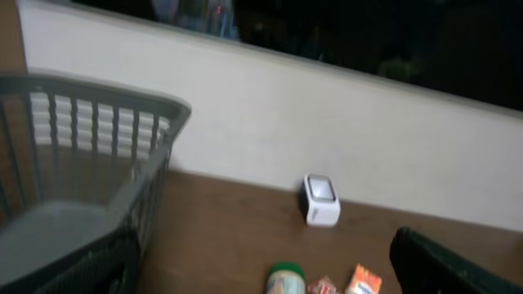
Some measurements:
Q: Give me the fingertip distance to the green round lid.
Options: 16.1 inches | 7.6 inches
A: 16.1 inches
